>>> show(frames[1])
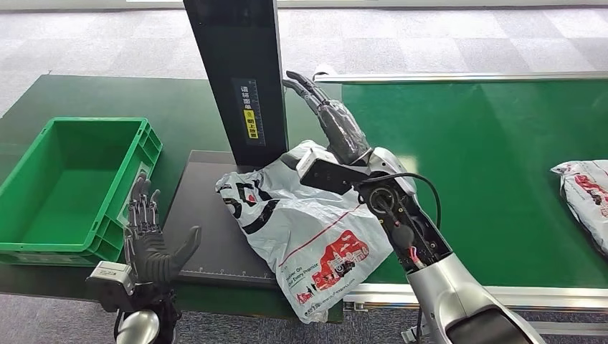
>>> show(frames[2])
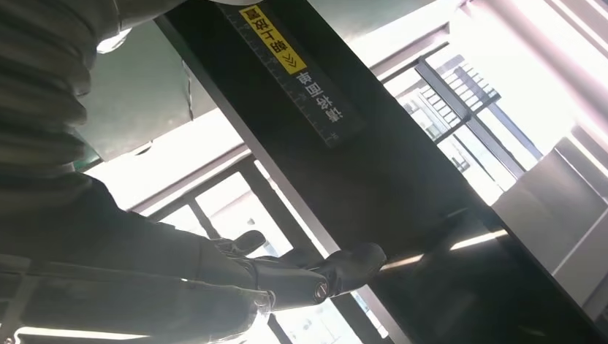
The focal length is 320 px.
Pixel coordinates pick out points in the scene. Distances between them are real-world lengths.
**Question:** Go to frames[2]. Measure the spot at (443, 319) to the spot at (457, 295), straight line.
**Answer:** approx 23 mm

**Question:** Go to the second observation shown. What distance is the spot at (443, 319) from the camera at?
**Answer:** Close to 240 mm.

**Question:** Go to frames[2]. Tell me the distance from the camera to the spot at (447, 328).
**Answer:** Around 239 mm.

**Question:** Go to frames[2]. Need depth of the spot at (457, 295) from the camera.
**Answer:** The depth is 249 mm.

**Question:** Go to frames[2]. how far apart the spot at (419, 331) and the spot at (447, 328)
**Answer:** Just about 23 mm.

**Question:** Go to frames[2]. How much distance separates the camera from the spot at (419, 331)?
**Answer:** Roughly 235 mm.

